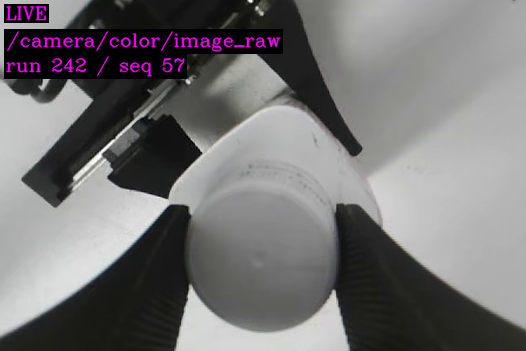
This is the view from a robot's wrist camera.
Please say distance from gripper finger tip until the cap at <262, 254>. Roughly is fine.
26 millimeters
